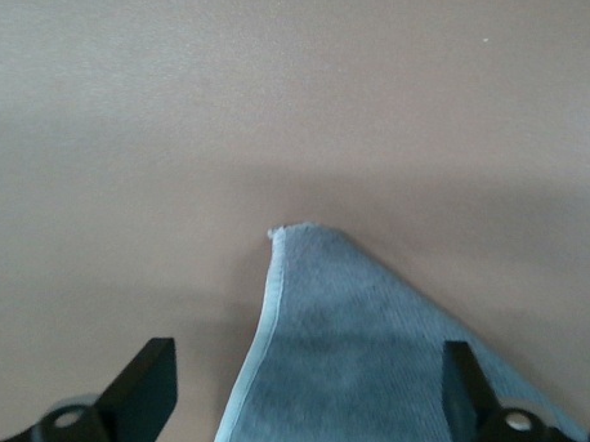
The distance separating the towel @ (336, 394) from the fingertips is 2 inches.
